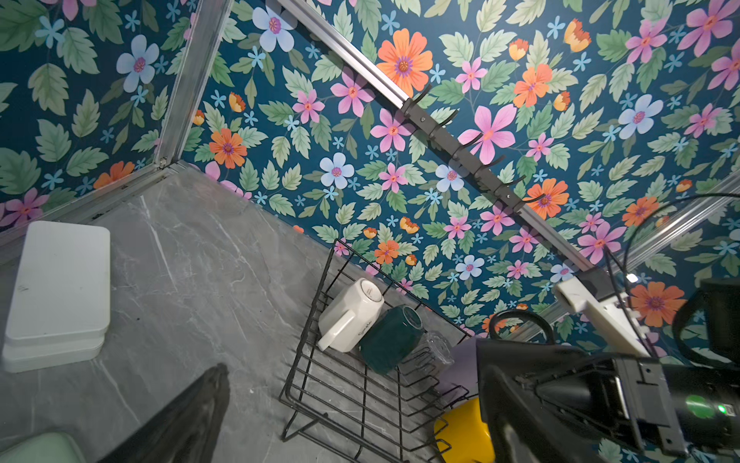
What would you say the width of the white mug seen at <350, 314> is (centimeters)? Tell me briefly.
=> The white mug seen at <350, 314> is roughly 7.6 centimeters across.
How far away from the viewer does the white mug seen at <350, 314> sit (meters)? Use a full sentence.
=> The range from the camera to the white mug seen at <350, 314> is 0.424 meters.
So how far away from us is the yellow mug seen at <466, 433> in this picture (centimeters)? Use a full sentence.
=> The distance from the camera to the yellow mug seen at <466, 433> is 41.8 centimeters.
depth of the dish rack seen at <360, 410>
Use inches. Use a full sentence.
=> The dish rack seen at <360, 410> sits 17.2 inches from the camera.
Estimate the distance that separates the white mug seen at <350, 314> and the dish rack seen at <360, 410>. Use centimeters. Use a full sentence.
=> The white mug seen at <350, 314> and the dish rack seen at <360, 410> sit about 15.8 centimeters from each other.
